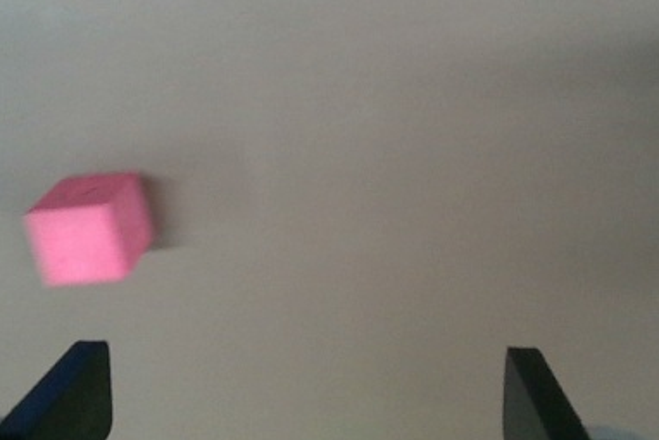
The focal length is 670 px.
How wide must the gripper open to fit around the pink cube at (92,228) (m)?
0.092

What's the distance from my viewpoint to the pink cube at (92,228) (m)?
0.466

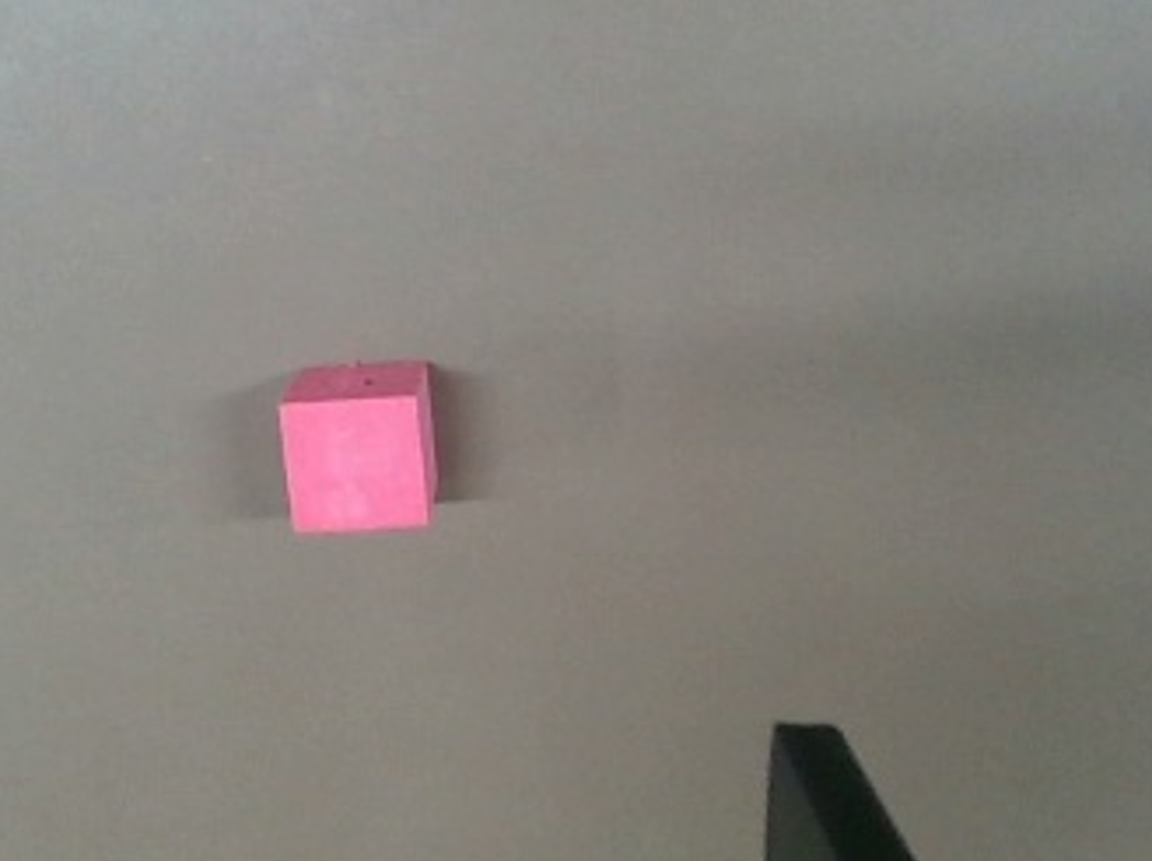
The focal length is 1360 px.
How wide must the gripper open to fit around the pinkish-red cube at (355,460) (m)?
0.067

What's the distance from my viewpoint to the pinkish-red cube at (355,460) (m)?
0.584

